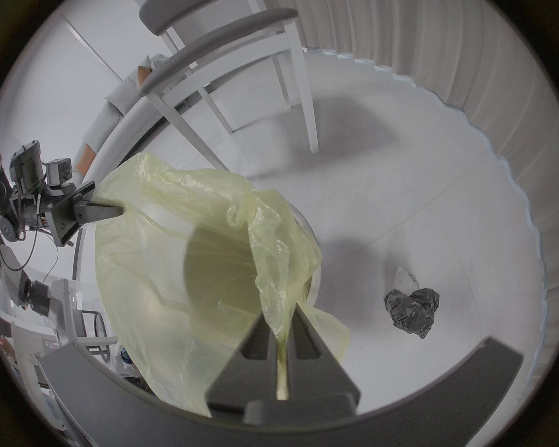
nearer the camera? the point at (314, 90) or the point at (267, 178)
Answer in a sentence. The point at (267, 178) is in front.
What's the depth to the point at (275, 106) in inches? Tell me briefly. 27.8 inches, roughly.
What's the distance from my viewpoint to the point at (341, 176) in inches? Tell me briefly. Maybe 18.1 inches.
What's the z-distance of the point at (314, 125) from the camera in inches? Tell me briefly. Maybe 16.3 inches.
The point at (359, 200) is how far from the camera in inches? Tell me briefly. 16.5 inches.
